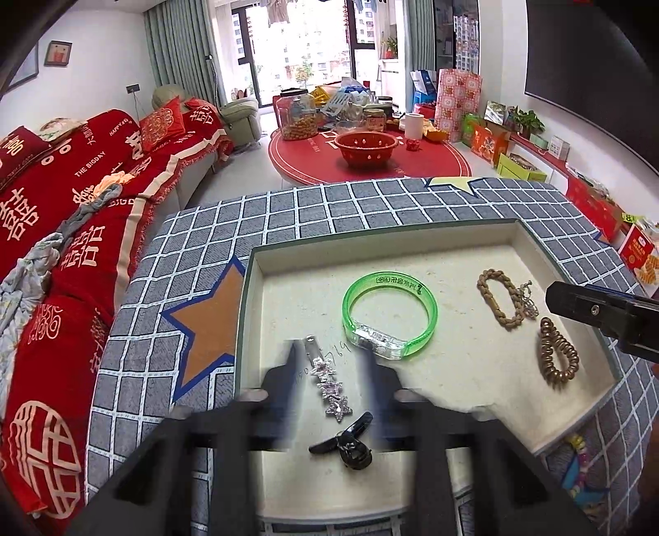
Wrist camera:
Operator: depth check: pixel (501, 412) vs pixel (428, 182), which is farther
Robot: pixel (428, 182)
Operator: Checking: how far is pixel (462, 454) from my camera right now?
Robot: about 12.0 centimetres
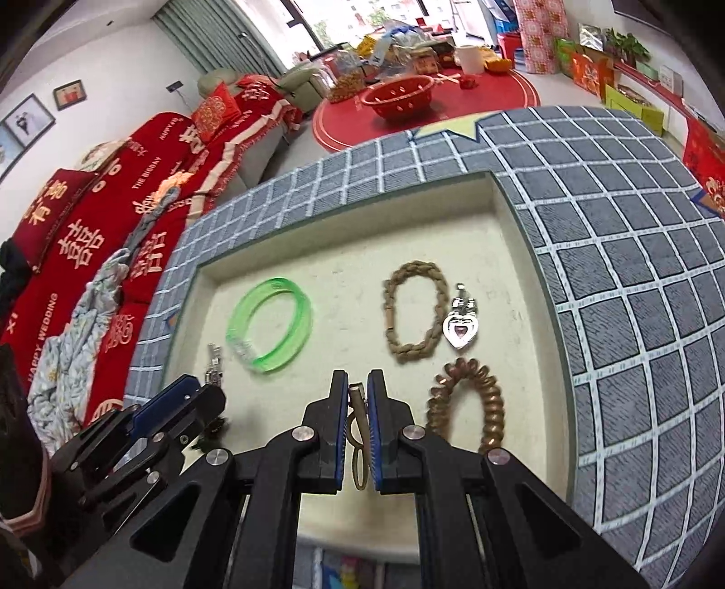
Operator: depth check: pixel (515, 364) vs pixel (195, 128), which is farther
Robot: pixel (195, 128)
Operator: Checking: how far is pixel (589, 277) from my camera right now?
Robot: about 12.6 centimetres
